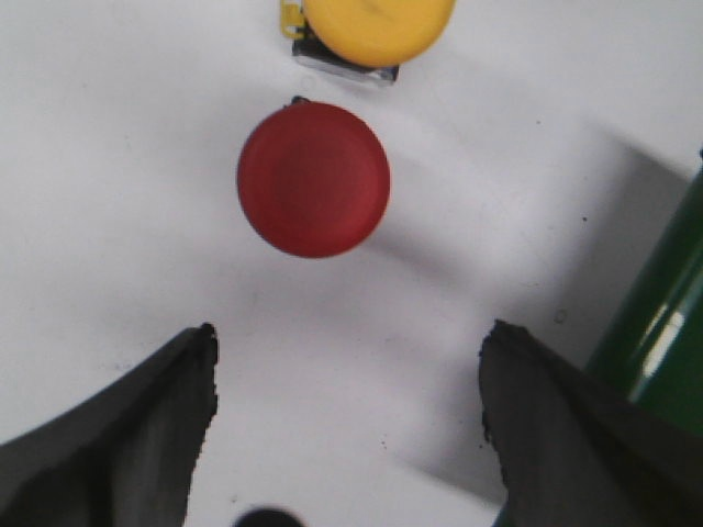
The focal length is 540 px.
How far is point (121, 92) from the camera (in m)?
0.196
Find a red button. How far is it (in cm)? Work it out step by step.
Pixel: (313, 175)
Opposite edges: (313, 102), (313, 256)
Apparent span = 256 - 102 = 154 px
Physical span ~ 3.8 cm
Depth = focal length * physical span / apparent span = 540 * 3.8 / 154 = 13.3 cm
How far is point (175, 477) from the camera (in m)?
0.092
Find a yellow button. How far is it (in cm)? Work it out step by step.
Pixel: (375, 33)
Opposite edges: (315, 34), (441, 34)
Apparent span = 441 - 315 = 126 px
Physical span ~ 3.0 cm
Depth = focal length * physical span / apparent span = 540 * 3.0 / 126 = 12.9 cm
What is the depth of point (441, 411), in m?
0.233
